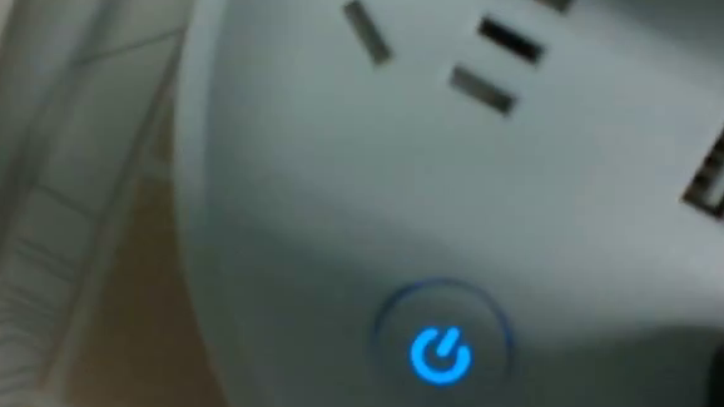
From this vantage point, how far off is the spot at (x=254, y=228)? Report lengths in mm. Maybe 131mm.
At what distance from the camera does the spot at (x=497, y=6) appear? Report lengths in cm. That's 12.1cm.
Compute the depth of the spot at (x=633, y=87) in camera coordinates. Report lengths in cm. It's about 12.1cm away.
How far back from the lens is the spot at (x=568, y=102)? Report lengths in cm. It's 12.2cm away.
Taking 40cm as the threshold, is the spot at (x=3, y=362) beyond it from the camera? nope
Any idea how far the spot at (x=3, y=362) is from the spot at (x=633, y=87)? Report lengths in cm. Roughly 9.9cm in a straight line.
